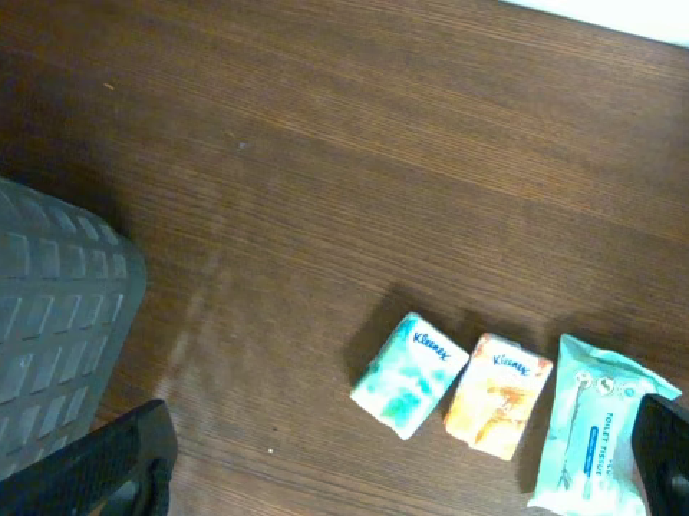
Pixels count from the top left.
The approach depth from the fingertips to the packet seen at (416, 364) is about 0.191 metres.
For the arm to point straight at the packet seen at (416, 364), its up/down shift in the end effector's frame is 0.139 metres down.
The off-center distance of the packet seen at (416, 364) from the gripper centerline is 0.006 metres to the right.
